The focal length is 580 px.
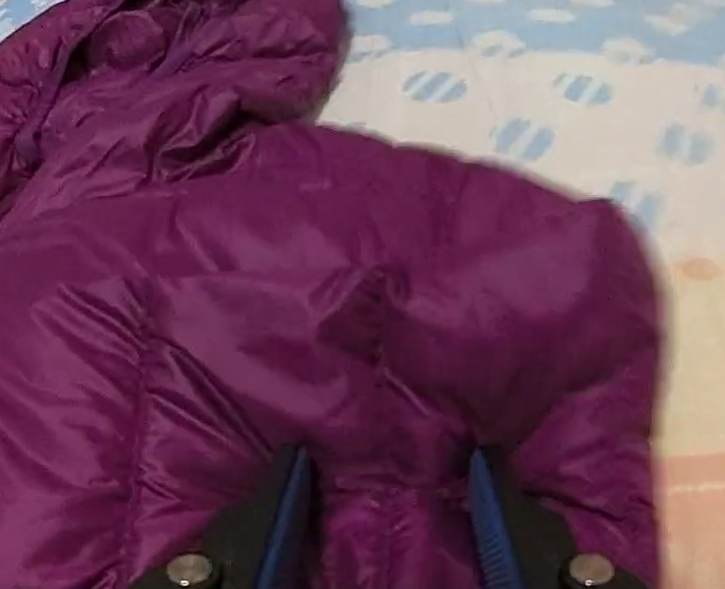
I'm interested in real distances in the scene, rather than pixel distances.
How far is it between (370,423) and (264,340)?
30 millimetres

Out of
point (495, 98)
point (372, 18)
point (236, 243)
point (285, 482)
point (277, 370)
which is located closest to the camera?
point (285, 482)

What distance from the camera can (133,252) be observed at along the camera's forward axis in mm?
150

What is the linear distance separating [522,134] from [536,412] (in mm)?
134

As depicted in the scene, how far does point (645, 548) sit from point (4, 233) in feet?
0.69

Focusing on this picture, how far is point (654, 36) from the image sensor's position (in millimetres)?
280

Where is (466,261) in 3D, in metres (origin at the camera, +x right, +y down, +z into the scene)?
(0.022, -0.007, 0.123)

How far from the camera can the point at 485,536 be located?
0.09m

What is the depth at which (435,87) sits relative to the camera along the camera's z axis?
0.808 ft

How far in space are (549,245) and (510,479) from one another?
50mm

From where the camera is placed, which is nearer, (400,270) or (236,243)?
(400,270)

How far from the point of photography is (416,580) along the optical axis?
0.10m

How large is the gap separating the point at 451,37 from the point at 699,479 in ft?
0.82

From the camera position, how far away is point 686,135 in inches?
8.24

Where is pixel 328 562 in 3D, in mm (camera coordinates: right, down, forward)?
(-7, 53, 106)

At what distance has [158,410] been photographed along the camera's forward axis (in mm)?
120

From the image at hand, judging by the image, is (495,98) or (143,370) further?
(495,98)

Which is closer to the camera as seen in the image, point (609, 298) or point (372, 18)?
point (609, 298)

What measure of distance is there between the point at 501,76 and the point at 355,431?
0.20 m

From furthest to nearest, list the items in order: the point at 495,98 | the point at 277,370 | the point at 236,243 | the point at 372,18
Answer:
the point at 372,18 > the point at 495,98 > the point at 236,243 > the point at 277,370

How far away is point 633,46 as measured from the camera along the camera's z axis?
0.27 m

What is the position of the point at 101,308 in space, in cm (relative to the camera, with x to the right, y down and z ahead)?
(-6.5, 0.3, 13.4)

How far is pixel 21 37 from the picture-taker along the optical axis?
0.28 meters
